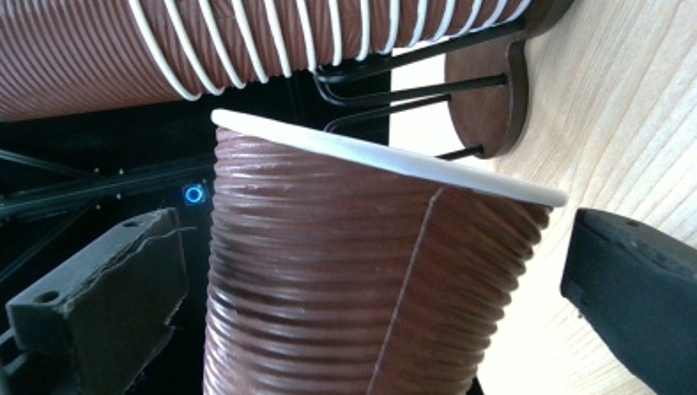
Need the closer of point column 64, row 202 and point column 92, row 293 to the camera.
point column 92, row 293
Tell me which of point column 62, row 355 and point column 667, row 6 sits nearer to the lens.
point column 62, row 355
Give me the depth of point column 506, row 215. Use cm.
6.1
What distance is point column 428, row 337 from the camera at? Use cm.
6.4
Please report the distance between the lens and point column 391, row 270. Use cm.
6.4
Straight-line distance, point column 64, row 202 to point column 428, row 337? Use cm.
164.3
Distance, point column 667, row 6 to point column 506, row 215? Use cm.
15.0
